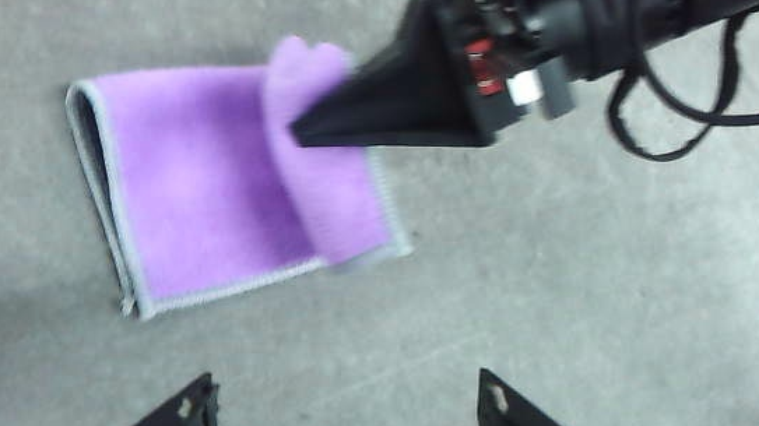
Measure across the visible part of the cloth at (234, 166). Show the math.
Actual size ≈ 11.5 cm
Opposite edges: (209, 68), (264, 284)
Size in the image = √((264 - 209)² + (284 - 68)²) = 223 px
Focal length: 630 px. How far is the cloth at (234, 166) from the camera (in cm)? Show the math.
Distance from the camera = focal length × actual size / size in the image = 630 × 11.5 / 223 = 32.5 cm
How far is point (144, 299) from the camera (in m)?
0.283
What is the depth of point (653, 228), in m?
0.500
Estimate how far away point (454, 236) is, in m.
0.395
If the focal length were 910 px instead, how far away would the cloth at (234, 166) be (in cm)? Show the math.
Distance from the camera = focal length × actual size / size in the image = 910 × 11.5 / 223 = 46.9 cm
